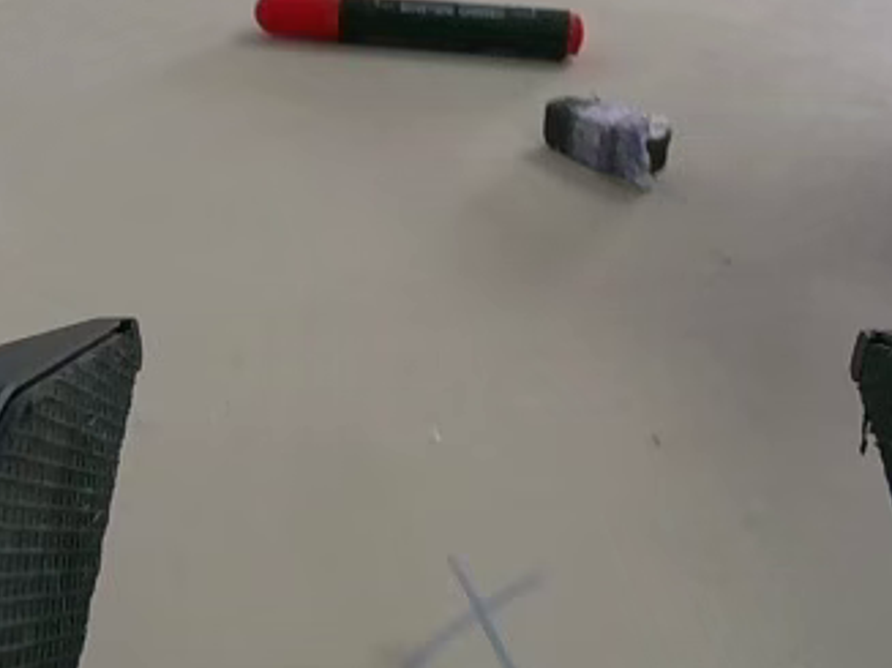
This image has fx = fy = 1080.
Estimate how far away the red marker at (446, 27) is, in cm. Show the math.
Physical span ≈ 12.9 cm
Edge pixels: (254, 12), (583, 38)
Span in the image = sqrt((583 - 254)^2 + (38 - 12)^2) = 330 px
Depth = focal length * physical span / span in the image = 1080 * 12.9 / 330 = 42.2 cm
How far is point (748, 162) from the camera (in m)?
0.353
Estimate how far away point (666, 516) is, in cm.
20.8
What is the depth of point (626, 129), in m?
0.331
